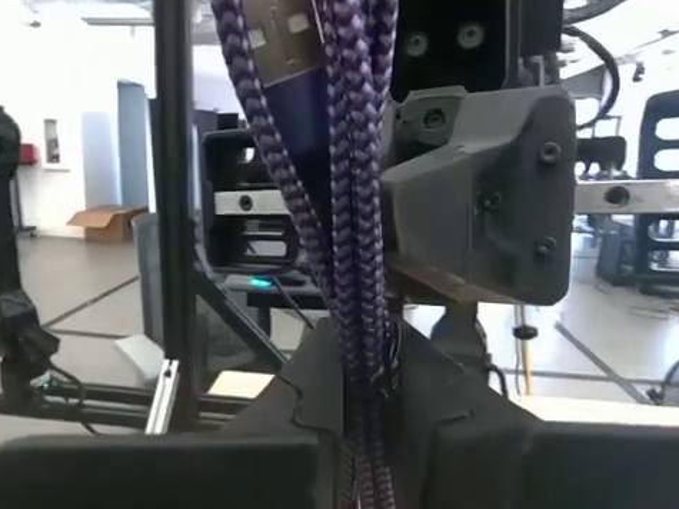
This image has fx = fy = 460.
### Please tell me whether the spot at (x=122, y=70) or the spot at (x=489, y=139) is farther from the camera. Tell me briefly.
Looks like the spot at (x=122, y=70).

### In three-dimensional space, how far apart are the spot at (x=606, y=310) and the spot at (x=95, y=142)? Roughly is fine. Tell me briefly.
I get 18 ft.

### How much more distant than the spot at (x=3, y=140) is the spot at (x=606, y=310)? Roughly is fine. Tell me briefly.
The spot at (x=606, y=310) is 11 ft farther back.

### depth from camera for the spot at (x=95, y=142)
Roughly is fine. Tell me briefly.
Estimated at 17 ft.

### From where the camera is, is the spot at (x=75, y=153) the more distant one compared to the spot at (x=372, y=398)? (Y/N)
Y.

